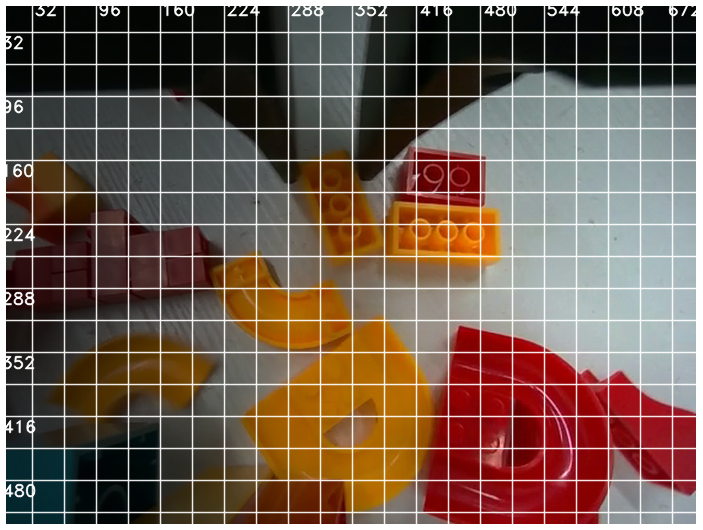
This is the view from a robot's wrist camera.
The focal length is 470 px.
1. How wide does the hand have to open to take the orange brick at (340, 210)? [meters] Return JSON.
{"result_m": 0.017}
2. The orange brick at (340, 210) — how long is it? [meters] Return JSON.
{"result_m": 0.034}
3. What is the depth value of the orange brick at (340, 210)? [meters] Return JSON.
{"result_m": 0.143}
